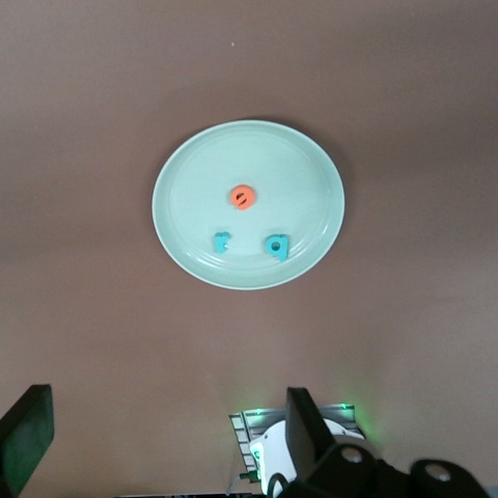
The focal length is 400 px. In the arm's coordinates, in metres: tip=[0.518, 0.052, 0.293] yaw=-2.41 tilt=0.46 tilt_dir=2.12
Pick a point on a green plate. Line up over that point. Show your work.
Green plate: pixel (197, 175)
Where the gripper would land: (211, 156)
Offset right in the image ≈ -0.014 m
Offset up in the image ≈ -0.021 m
Image right, in the arm's axes = (cos(yaw), sin(yaw)) = (cos(-2.41), sin(-2.41)) = (-0.744, -0.668)
Image up, in the arm's axes = (-sin(yaw), cos(yaw)) = (0.668, -0.744)
Move = offset right × image right + offset up × image up = -0.014 × (-0.744, -0.668) + (-0.021) × (0.668, -0.744) = (-0.004, 0.025) m
New position = tip + move = (0.518, 0.052) + (-0.004, 0.025) = (0.514, 0.077) m
Distance to move = √((-0.004)² + 0.025²) = 0.025 m
Already lined up (within 0.02 m)? 0.025 ≥ 0.02, so no
